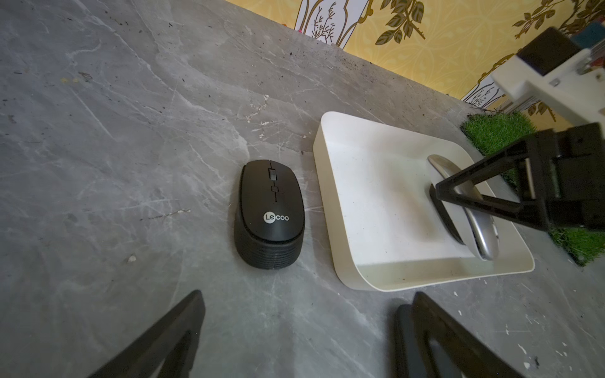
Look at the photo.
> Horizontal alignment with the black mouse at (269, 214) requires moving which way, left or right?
Left
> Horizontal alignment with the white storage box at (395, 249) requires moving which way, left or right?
Right
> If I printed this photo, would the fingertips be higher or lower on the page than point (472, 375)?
Higher
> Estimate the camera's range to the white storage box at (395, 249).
9.4 inches
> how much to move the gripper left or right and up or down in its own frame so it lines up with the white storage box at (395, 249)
4.1 inches to the right; 3.2 inches down
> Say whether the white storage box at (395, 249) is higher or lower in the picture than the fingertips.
Higher
